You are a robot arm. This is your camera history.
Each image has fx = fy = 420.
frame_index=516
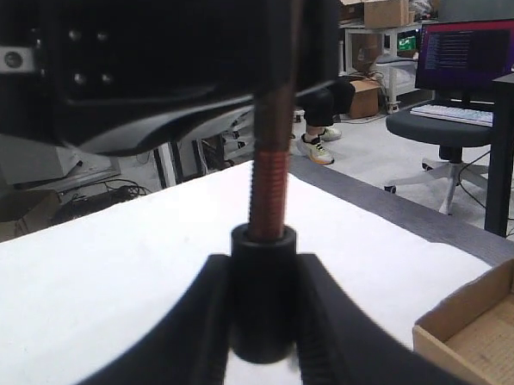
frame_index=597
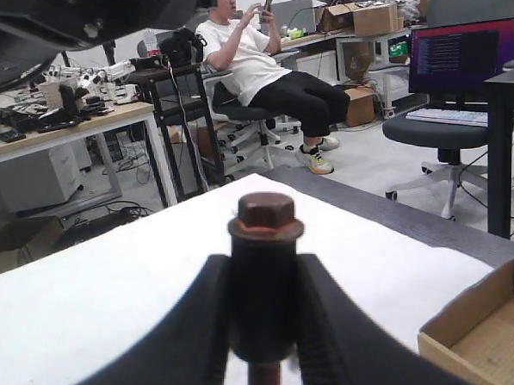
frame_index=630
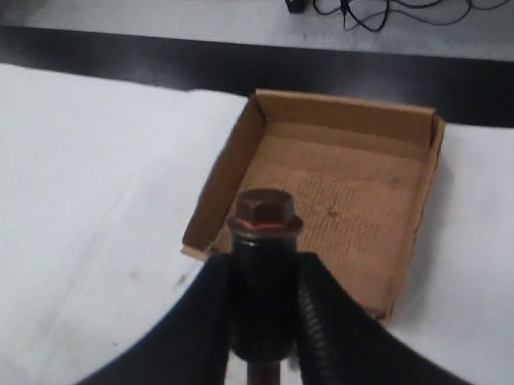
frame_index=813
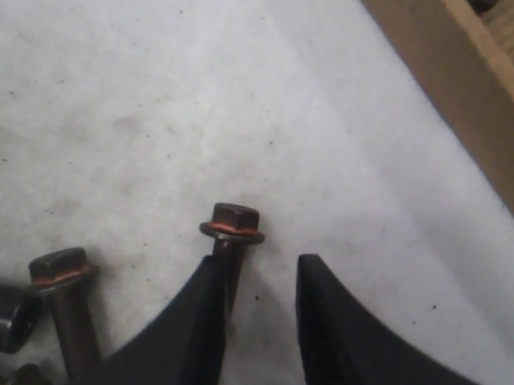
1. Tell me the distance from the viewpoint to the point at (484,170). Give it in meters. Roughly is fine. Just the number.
0.14
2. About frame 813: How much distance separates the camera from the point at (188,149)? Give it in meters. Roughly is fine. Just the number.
0.14
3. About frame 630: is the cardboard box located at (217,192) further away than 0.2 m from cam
Yes
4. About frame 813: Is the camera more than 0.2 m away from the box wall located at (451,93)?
No
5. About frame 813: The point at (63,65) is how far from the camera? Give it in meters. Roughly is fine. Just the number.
0.14
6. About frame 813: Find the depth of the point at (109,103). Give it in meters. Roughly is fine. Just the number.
0.14
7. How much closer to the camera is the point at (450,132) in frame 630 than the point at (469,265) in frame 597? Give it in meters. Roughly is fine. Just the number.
0.15
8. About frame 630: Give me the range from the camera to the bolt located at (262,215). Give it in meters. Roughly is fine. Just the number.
0.10
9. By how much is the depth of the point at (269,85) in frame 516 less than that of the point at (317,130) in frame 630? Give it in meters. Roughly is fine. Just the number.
0.28
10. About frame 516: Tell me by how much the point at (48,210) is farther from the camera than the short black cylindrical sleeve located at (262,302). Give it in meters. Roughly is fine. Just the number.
1.94
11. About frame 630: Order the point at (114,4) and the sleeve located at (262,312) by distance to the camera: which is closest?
sleeve located at (262,312)
